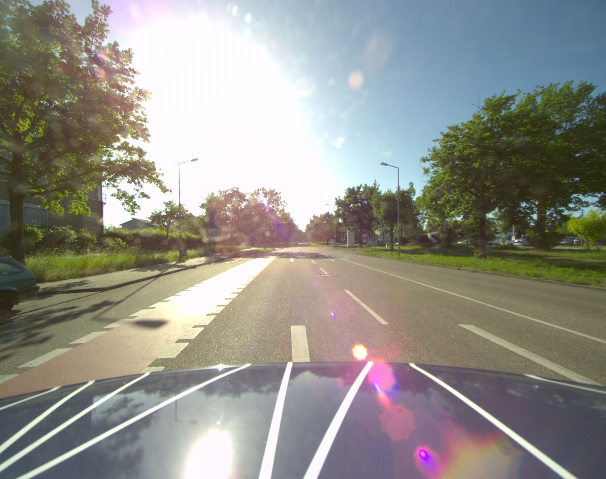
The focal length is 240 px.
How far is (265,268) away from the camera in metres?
14.6

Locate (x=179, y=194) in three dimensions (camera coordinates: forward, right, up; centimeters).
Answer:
(1962, -1056, 379)

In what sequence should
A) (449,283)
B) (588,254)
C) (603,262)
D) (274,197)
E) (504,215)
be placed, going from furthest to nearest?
(274,197) → (588,254) → (603,262) → (504,215) → (449,283)

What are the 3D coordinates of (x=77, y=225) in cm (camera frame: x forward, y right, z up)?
(2122, -2135, 137)

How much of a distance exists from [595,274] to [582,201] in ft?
51.7

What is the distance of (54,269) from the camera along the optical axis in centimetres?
1018

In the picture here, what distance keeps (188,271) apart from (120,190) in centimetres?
677

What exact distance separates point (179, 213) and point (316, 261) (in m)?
12.2

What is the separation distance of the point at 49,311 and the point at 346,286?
885 cm

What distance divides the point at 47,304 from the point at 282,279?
7.66 m

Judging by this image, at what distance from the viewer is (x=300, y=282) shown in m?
9.43

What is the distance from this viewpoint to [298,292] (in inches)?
306

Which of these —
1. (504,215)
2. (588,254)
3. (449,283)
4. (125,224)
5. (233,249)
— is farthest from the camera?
(125,224)

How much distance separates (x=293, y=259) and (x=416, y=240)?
2791cm

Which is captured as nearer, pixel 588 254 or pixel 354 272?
pixel 354 272

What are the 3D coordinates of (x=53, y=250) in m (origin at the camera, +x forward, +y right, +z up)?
(16.54, -18.58, -0.80)

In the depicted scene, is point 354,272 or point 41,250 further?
point 41,250

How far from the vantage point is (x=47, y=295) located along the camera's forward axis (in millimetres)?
7297

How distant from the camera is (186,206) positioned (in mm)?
23443

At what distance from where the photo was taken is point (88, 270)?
11225 mm

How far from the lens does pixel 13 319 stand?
5315 mm

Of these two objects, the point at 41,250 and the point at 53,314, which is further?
the point at 41,250

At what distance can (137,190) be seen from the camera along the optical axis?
529 inches
